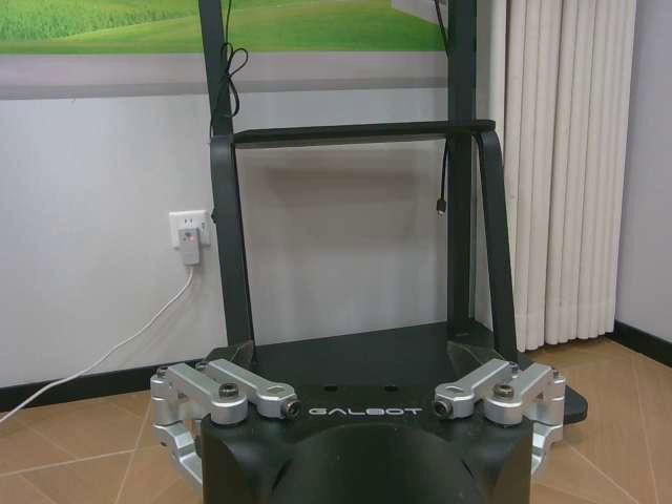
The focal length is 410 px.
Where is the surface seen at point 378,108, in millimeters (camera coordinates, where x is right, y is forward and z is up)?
(119, 1001, 359)

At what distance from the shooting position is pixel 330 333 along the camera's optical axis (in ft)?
3.604

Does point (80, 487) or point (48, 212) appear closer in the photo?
point (80, 487)

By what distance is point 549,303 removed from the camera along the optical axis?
1049mm

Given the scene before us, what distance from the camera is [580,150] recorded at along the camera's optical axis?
97.3 cm

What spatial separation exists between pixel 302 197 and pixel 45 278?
61.4 cm

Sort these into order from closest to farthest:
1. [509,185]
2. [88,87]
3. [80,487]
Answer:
[80,487] < [88,87] < [509,185]

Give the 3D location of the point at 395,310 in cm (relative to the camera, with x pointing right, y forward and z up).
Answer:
(17.9, 112.7, -15.1)

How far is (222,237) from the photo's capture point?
0.720m

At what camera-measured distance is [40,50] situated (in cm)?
82.3

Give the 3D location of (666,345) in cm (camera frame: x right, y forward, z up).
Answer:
(82.4, 99.2, -22.3)

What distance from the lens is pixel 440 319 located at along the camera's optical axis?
3.822ft

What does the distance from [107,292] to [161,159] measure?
33.6 centimetres

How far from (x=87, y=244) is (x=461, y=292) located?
2.874 ft

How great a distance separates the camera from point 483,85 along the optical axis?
0.958 meters

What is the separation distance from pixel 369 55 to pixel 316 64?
130 mm

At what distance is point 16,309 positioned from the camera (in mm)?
918

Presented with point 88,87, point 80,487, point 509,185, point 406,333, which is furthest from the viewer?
point 406,333

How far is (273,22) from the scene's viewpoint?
2.972 feet

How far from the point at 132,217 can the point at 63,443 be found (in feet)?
1.614

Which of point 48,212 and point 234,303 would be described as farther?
point 48,212

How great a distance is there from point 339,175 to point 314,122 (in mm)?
141
